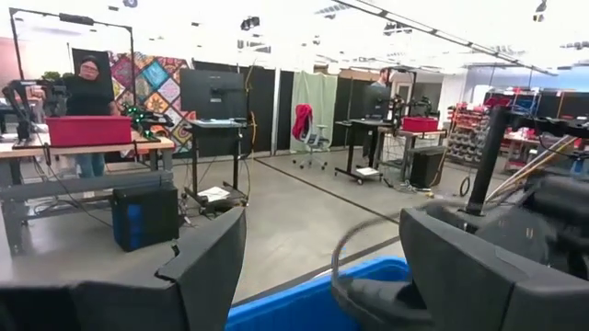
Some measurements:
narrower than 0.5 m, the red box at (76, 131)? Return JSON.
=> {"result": true}
